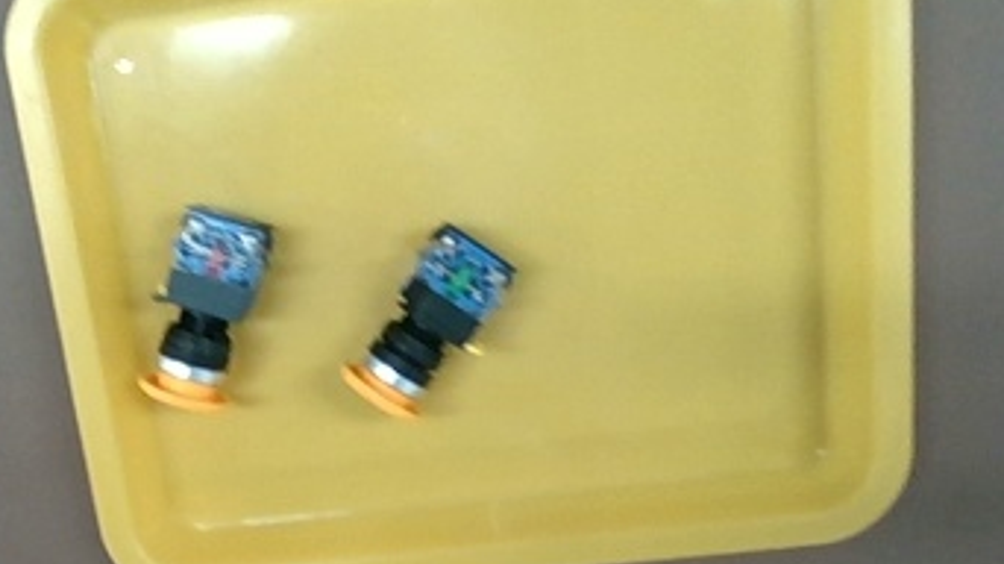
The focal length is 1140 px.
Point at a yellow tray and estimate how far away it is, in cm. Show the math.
Location: (632, 69)
Opposite edges: (56, 302), (910, 173)
Span in the image = √((910 - 56)² + (302 - 173)²) = 864 px
True span ≈ 33.6 cm
Depth = focal length × true span / span in the image = 1140 × 33.6 / 864 = 44.3 cm
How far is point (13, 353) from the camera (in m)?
0.497
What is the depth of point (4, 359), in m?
0.498
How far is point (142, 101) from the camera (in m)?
0.462
